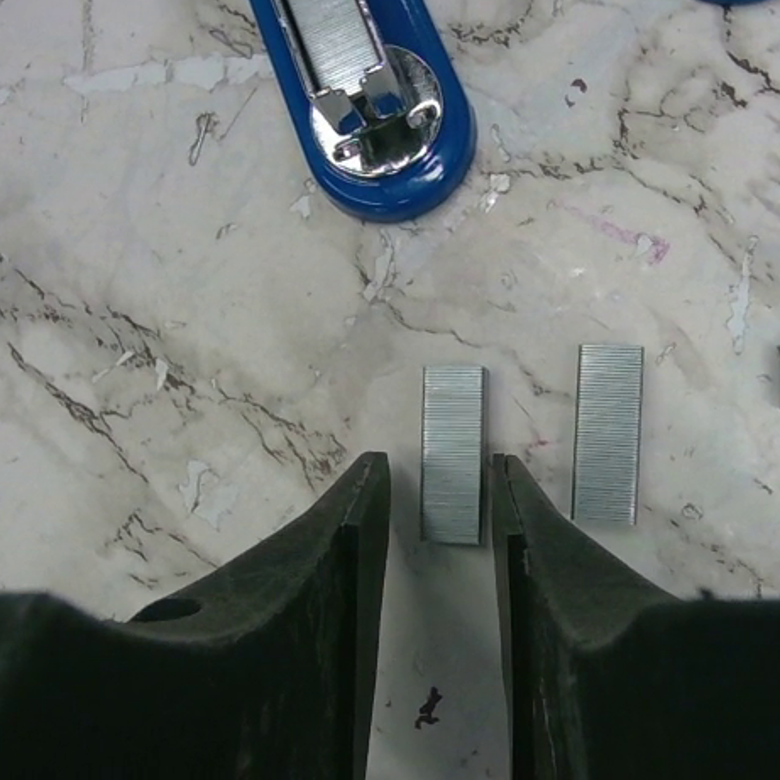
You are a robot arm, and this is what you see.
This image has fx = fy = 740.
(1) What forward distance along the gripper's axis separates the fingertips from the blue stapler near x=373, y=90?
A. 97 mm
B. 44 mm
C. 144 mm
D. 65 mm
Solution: B
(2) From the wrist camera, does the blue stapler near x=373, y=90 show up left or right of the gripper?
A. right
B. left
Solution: B
